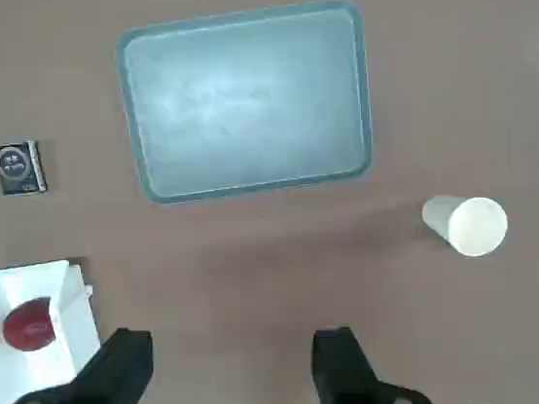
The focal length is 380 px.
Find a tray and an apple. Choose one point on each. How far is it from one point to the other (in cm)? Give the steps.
Tray: pixel (247, 102), depth ≈ 55.2 cm
Apple: pixel (28, 327), depth ≈ 54.7 cm
Offset in the image plane ≈ 46.0 cm
Depth offset = 55.2 − 54.7 = 0.5 cm
Distance = √(offset in the image plane² + depth offset²) = √(46.0² + 0.5²) = 46.0 cm
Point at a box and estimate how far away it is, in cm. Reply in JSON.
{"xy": [3, 379], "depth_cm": 57.8}
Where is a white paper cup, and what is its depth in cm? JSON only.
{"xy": [468, 225], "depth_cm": 49.3}
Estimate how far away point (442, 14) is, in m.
0.535
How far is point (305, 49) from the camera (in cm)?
53.9
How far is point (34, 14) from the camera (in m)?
0.520
